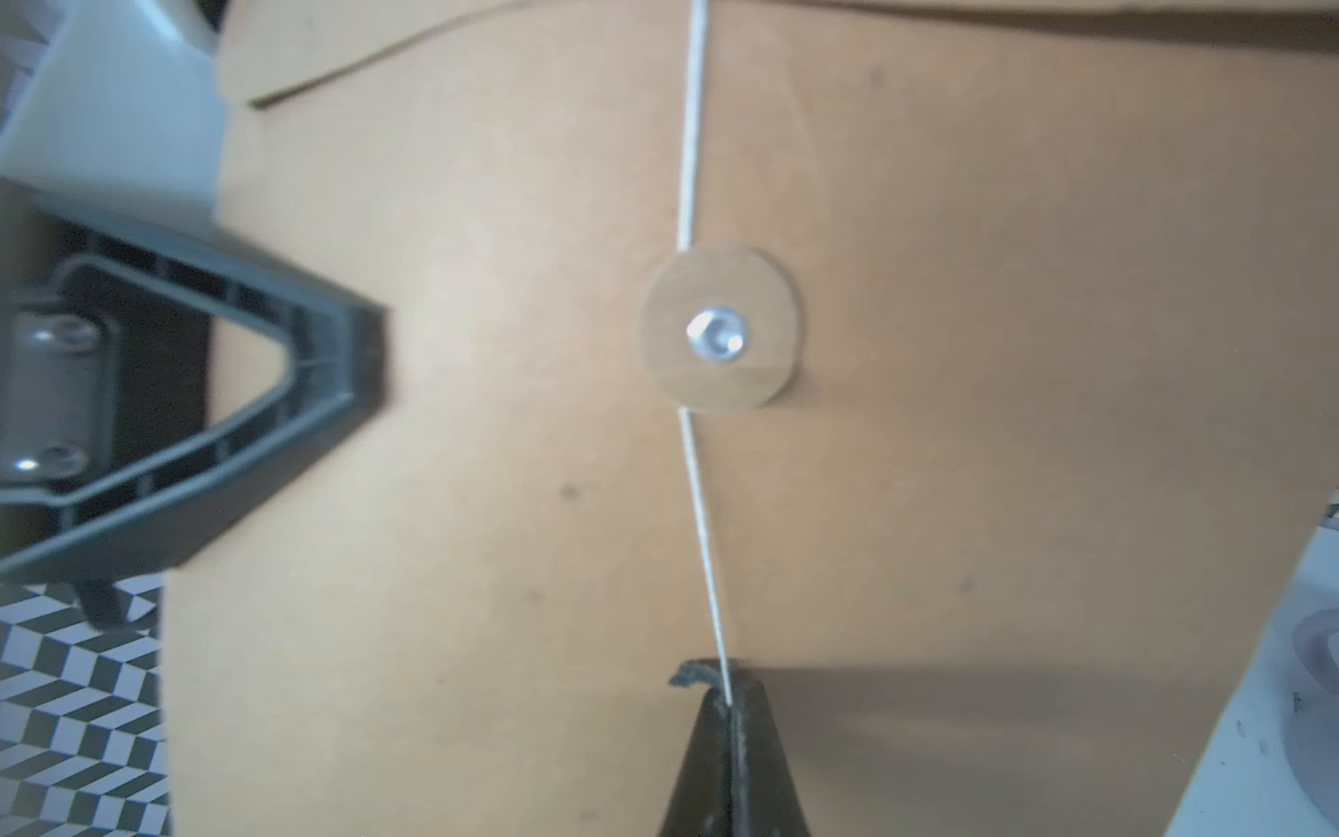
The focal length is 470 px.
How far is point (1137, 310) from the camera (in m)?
0.08
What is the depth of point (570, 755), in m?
0.10
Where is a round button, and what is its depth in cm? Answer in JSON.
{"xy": [720, 330], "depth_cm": 7.8}
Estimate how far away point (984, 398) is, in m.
0.08
